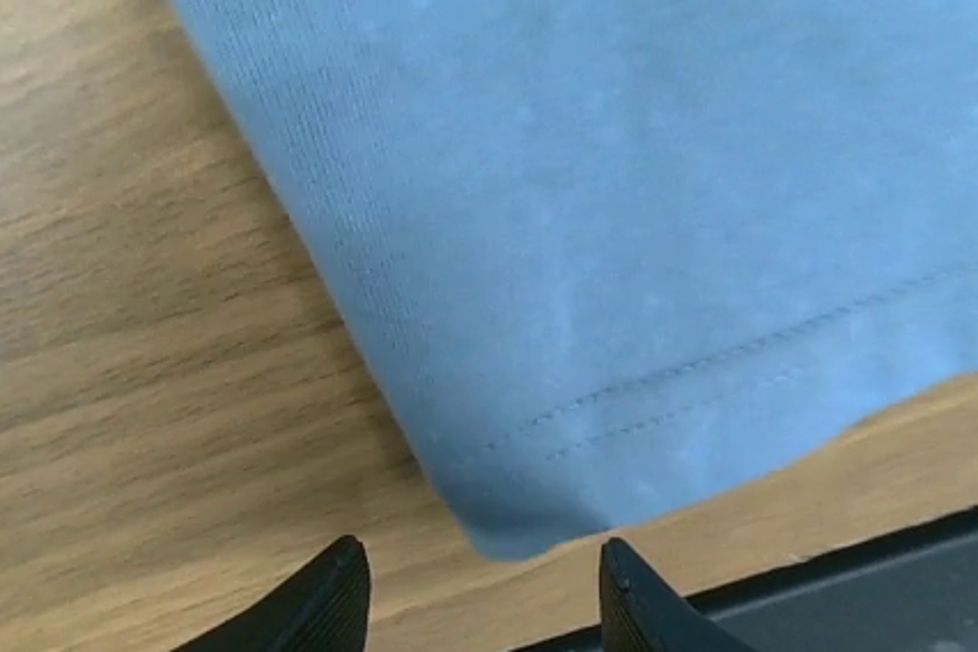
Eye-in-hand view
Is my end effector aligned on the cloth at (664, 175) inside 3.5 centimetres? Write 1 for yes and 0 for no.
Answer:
0
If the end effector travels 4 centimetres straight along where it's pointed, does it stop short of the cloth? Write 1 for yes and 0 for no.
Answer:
0
